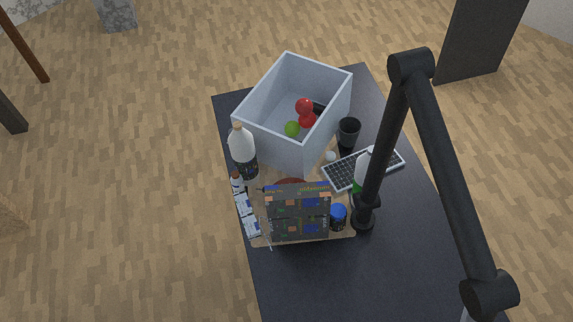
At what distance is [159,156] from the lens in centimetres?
278.5

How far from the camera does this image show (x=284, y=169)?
5.374 ft

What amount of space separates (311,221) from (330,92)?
62.7cm

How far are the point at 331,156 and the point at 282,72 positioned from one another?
1.368 feet

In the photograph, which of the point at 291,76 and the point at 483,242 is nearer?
the point at 483,242

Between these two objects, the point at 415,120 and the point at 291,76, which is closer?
the point at 415,120

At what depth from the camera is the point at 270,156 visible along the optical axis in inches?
63.83

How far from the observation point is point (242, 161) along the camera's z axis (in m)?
1.504

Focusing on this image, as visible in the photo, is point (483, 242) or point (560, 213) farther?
point (560, 213)

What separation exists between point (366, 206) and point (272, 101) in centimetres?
66.7

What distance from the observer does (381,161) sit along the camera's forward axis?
1.129 meters

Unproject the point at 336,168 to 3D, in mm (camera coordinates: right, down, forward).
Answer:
(192, 29, 1641)

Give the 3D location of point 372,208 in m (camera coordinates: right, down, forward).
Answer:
(0.276, 0.152, 1.379)

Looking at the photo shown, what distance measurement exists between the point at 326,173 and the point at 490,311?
37.85 inches

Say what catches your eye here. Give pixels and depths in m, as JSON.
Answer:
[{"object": "cup", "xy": [349, 128], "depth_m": 1.723}, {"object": "box", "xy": [298, 210], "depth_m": 1.321}, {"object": "bottle", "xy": [244, 154], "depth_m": 1.469}]

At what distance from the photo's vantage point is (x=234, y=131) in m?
1.422

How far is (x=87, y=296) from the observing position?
2268mm

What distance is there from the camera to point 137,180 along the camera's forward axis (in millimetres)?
2685
